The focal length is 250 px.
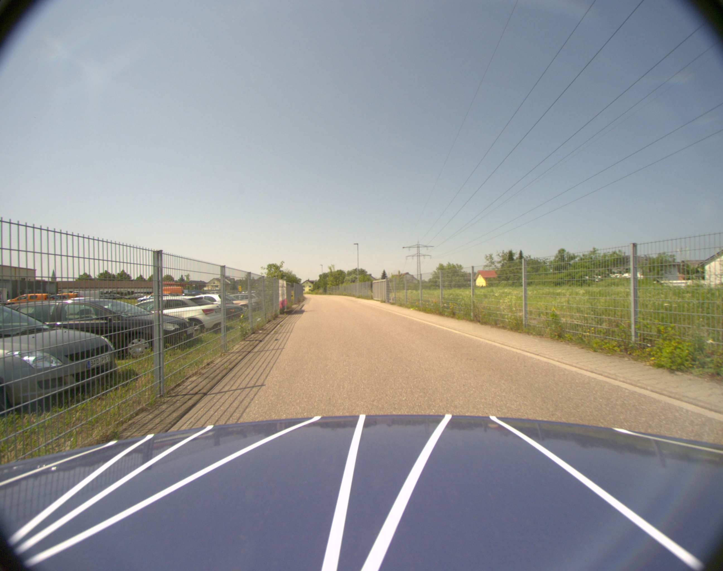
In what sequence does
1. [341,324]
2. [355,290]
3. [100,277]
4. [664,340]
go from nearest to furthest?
[100,277]
[664,340]
[341,324]
[355,290]

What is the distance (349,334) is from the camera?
28.7 ft

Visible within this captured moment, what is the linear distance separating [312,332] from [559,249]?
199ft

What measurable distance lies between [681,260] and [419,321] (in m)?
7.54

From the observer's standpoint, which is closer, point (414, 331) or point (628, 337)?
point (628, 337)

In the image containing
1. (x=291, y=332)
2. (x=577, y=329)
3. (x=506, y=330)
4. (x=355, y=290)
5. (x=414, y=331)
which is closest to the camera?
(x=577, y=329)

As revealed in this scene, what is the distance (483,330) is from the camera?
27.5 ft

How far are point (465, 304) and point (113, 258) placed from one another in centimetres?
988

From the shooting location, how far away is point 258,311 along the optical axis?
9.71m

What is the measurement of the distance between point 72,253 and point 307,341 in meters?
5.95

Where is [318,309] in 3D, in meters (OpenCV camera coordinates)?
(-3.32, 1.60, 19.07)

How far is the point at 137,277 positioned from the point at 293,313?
45.8 ft

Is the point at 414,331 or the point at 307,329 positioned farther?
the point at 307,329

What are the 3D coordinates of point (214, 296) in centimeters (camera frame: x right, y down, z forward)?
(-328, 17, 563)

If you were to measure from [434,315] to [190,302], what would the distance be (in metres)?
10.2

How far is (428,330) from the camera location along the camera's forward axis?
8.80 metres

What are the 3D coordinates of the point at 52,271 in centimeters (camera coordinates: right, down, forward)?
(-273, -14, 223)

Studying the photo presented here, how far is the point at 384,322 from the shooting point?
37.0 ft

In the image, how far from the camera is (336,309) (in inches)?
741

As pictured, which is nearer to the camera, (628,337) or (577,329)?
(628,337)

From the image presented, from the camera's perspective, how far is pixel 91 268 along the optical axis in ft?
8.58

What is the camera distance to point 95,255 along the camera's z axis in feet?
8.73

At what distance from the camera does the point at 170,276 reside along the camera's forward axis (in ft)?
12.9
